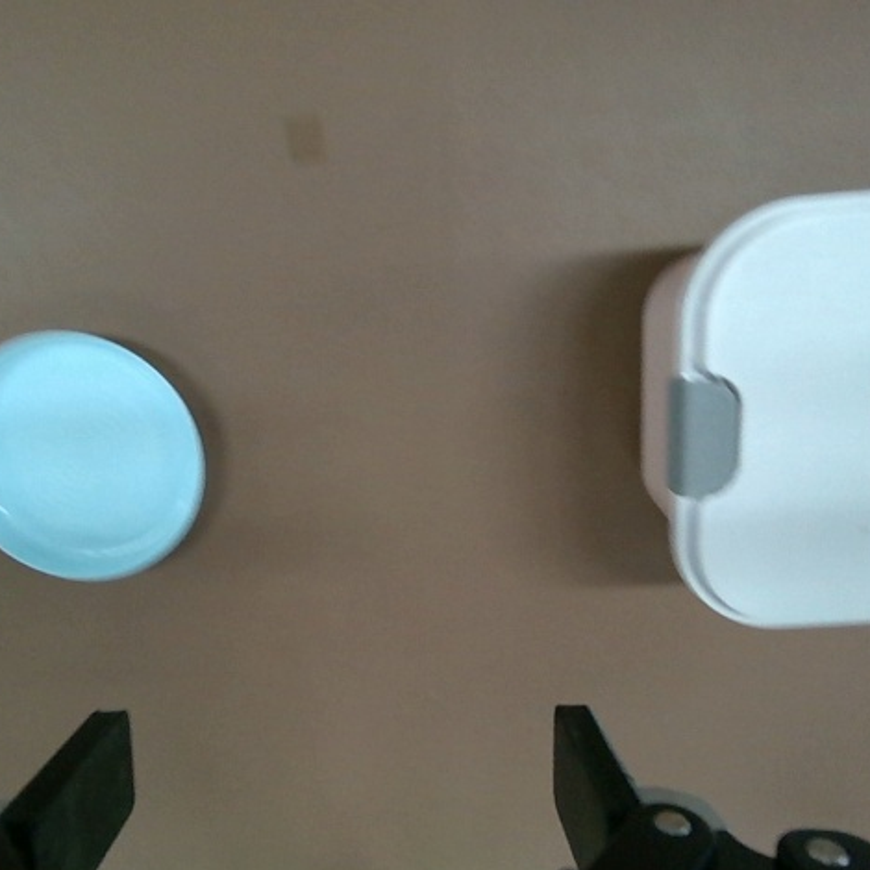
To line up with the box at (820, 417), the gripper must shift right.
The lateral correction needed for the blue plate at (74, 456) is to the left.
The z-distance from the camera to the box at (820, 417) is 14.9 in.
Along the tool axis, the blue plate at (74, 456) sits beyond the tool tip by 14.8 in.
